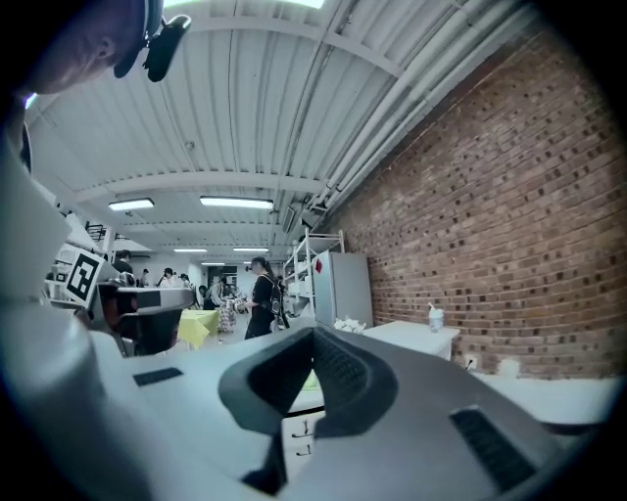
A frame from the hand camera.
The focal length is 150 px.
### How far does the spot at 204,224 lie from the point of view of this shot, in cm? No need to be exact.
about 342 cm

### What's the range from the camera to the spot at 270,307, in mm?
about 1713 mm

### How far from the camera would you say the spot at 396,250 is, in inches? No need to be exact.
about 57 in

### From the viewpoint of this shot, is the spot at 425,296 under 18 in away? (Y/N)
N

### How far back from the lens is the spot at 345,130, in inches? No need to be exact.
about 60 in

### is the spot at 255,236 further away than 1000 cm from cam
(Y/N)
N

